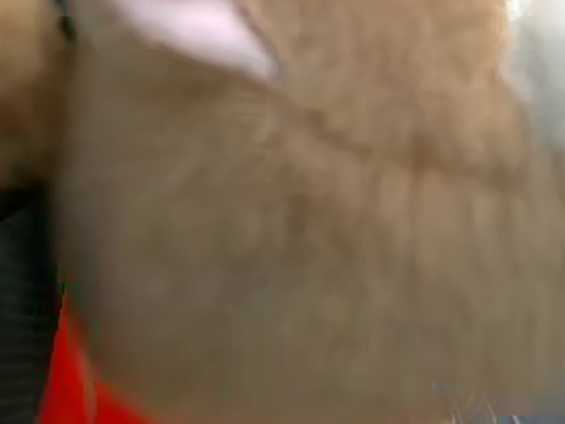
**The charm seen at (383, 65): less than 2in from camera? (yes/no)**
no

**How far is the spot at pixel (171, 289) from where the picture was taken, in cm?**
About 7.3cm.

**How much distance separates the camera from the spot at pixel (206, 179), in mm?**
That's 70mm.

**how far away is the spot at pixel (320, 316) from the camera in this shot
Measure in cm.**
6.9cm, roughly.

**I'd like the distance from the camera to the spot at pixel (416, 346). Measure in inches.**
Somewhere near 2.7in.

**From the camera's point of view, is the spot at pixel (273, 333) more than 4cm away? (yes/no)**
yes

